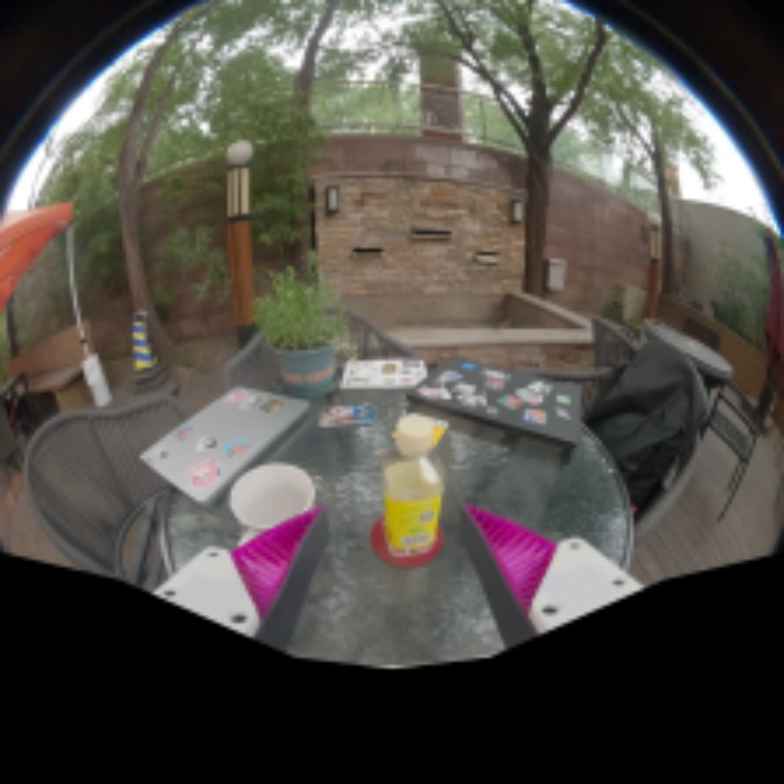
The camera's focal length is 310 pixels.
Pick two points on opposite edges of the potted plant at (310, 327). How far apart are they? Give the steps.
Real size ≈ 17.2 cm
Opposite edges: (272, 345), (346, 312)
Size in the image = sqrt((346 - 272)^2 + (345 - 312)^2) = 81 px
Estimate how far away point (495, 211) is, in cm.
298.2
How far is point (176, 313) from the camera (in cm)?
258.7
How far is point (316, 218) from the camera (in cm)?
271.7
